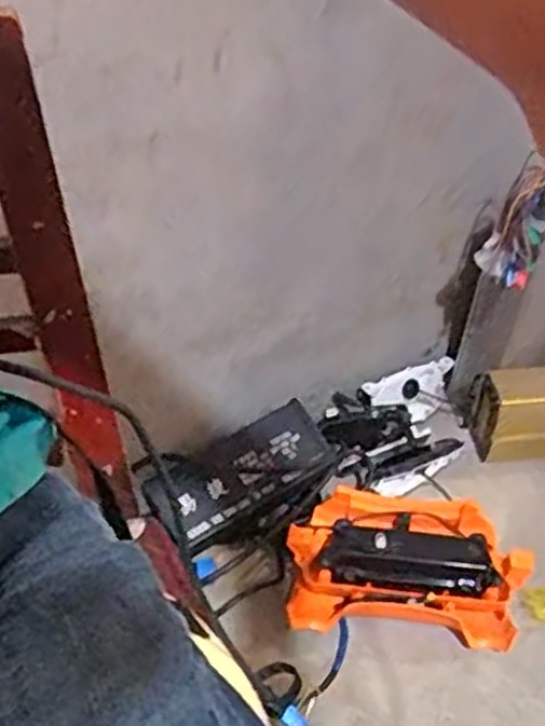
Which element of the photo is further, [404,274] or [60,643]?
[404,274]

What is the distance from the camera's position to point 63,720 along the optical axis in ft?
0.88

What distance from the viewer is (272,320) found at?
949 millimetres

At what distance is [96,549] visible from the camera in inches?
13.21

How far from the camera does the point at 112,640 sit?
0.967 feet

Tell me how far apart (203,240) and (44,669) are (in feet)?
2.03

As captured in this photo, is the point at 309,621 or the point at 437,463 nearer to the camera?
the point at 309,621

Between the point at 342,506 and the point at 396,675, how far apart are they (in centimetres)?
20.8

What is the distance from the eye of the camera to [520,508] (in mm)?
1004

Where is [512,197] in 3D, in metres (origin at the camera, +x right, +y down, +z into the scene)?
(0.285, -0.194, 0.953)

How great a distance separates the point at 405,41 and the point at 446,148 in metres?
0.18

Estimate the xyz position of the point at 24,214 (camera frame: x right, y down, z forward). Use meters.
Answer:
(-0.137, -0.082, 0.483)

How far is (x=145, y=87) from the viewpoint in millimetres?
709

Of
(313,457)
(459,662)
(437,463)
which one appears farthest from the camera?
(437,463)

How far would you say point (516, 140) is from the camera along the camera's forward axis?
38.19 inches

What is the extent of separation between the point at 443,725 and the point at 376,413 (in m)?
0.43

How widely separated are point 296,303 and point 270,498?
23.0cm

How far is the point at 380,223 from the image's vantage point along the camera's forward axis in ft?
3.21

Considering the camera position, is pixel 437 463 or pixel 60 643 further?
pixel 437 463

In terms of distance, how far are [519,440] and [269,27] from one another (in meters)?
0.64

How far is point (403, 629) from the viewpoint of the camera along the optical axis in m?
0.88

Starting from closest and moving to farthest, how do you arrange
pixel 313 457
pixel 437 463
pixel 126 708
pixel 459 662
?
pixel 126 708, pixel 459 662, pixel 313 457, pixel 437 463

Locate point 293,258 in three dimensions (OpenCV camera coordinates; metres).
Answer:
(0.026, -0.117, 0.932)
